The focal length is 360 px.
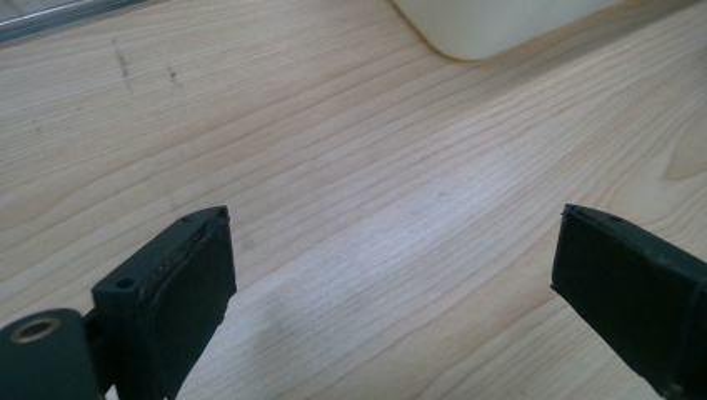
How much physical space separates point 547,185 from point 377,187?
0.263ft

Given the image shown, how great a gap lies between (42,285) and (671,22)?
36.1cm

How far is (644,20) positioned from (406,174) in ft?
0.65

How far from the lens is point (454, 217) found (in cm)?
15.9

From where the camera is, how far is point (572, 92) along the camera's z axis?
0.20m

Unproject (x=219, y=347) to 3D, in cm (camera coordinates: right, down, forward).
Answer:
(-4.9, 5.3, 13.1)

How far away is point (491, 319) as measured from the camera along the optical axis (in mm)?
140

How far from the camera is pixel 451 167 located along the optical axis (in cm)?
17.0

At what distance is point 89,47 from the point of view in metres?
0.19

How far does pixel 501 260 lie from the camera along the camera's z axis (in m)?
0.15

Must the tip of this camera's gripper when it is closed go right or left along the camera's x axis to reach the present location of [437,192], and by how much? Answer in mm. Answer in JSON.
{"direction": "right", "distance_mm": 28}

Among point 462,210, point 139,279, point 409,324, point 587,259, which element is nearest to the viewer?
point 139,279

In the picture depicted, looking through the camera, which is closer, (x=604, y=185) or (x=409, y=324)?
(x=409, y=324)

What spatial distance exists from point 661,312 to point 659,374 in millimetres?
12

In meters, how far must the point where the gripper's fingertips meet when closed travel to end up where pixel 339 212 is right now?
0.05

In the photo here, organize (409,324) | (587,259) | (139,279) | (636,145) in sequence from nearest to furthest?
1. (139,279)
2. (587,259)
3. (409,324)
4. (636,145)

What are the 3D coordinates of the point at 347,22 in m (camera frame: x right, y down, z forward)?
(-0.004, -0.103, 0.209)

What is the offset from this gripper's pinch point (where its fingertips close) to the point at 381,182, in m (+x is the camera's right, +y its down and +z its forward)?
(0.003, -0.016, 0.051)

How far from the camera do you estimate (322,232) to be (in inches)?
6.00

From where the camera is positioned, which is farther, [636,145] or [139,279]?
[636,145]

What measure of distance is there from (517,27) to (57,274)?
0.24 metres

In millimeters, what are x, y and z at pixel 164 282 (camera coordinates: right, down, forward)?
(-34, 15, 64)

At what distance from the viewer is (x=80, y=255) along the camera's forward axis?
14.2 centimetres

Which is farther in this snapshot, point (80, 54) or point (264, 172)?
point (80, 54)

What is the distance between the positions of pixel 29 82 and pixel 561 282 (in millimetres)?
242

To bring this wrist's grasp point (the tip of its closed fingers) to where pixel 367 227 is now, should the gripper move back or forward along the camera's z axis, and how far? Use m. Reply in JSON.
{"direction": "forward", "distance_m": 0.041}

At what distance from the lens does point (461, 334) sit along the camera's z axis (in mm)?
137
